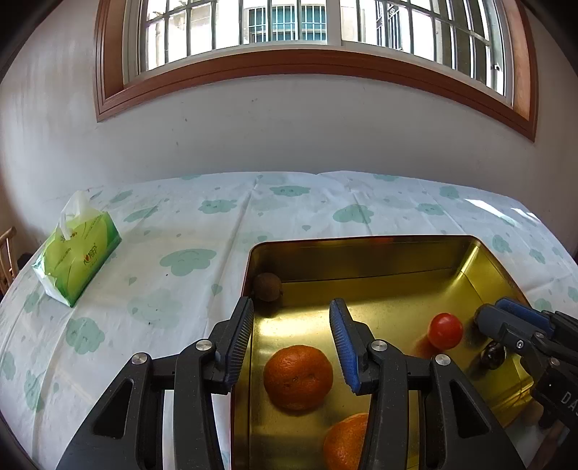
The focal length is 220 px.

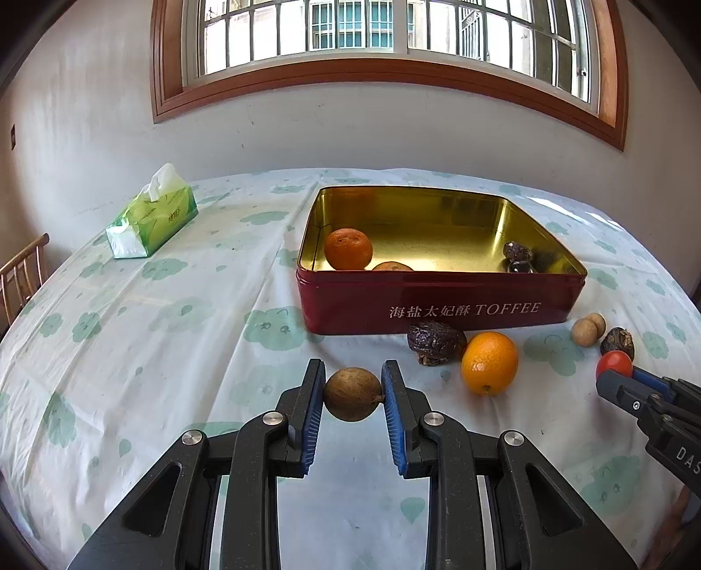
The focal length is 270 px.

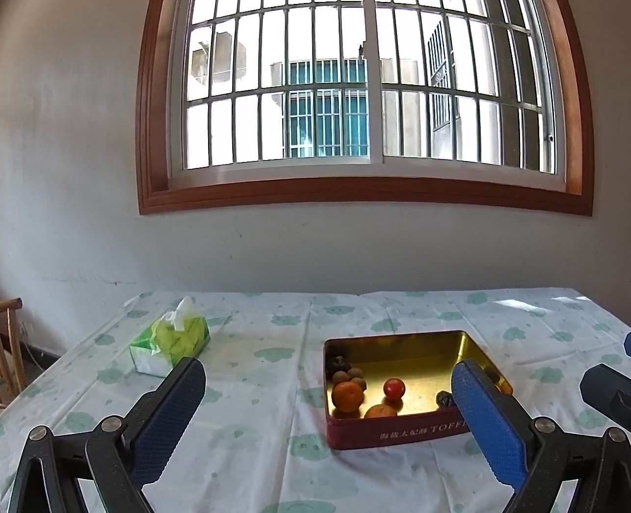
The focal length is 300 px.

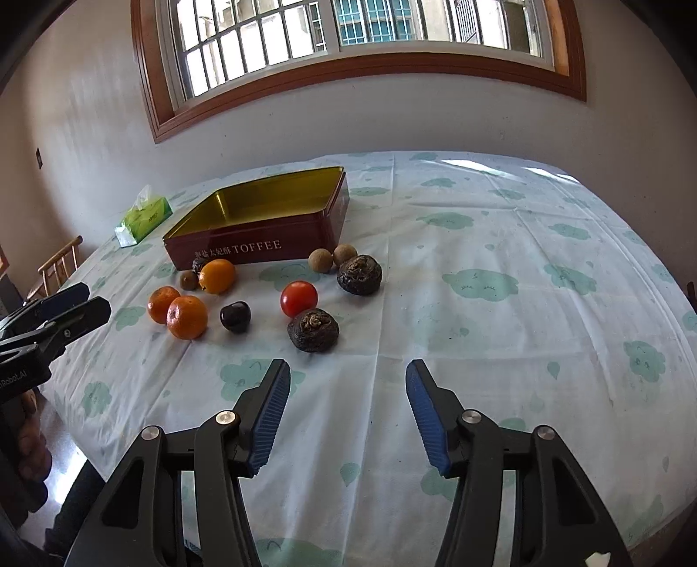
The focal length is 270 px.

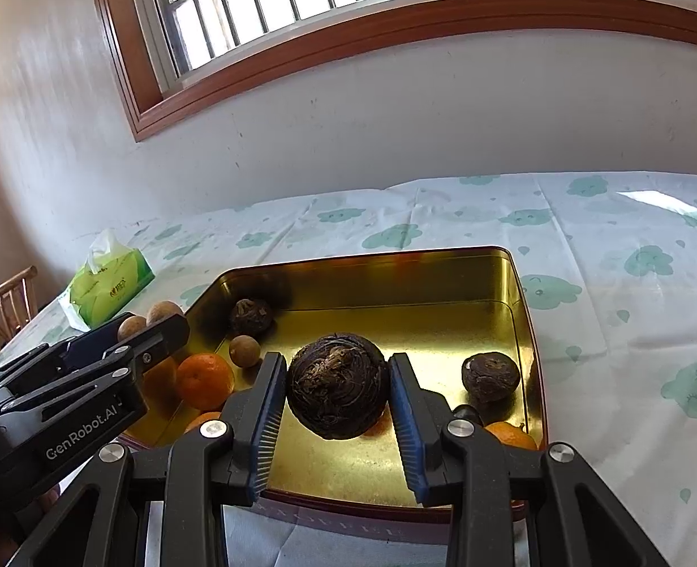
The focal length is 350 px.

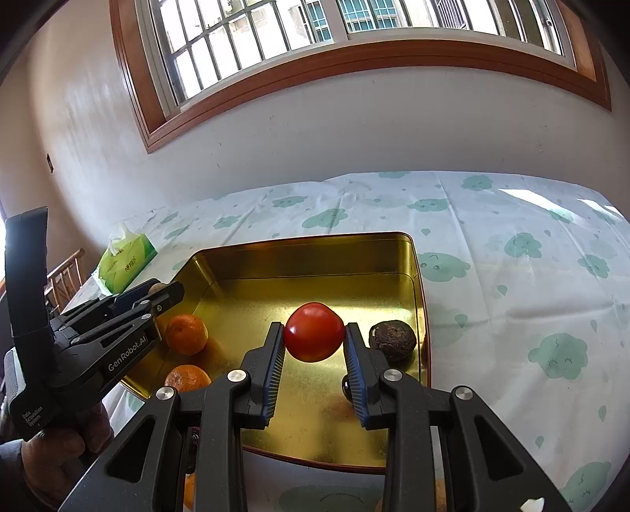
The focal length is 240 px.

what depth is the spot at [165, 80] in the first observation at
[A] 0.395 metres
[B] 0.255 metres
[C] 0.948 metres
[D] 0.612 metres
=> [A]
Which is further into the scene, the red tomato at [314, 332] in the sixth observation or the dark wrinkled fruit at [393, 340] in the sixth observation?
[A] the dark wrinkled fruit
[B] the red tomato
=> [A]
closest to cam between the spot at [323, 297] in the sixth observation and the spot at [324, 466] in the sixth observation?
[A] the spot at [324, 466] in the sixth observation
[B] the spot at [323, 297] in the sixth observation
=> [A]
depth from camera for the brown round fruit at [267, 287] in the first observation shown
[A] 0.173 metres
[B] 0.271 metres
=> [A]
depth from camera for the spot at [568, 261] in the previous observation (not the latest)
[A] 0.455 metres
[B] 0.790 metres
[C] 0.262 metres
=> [C]
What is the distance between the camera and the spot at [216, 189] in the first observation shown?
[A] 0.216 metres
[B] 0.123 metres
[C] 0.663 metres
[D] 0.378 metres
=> [D]
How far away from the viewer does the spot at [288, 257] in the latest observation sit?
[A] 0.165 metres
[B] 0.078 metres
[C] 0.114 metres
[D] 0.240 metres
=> [D]
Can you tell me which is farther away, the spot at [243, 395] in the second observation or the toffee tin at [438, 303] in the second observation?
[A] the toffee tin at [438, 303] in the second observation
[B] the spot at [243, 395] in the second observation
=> [A]
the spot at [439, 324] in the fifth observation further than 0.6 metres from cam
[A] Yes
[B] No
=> [B]
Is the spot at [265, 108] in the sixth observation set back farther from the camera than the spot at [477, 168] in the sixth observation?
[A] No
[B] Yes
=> [B]
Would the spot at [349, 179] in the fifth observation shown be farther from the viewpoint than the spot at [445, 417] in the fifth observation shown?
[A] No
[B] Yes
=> [B]
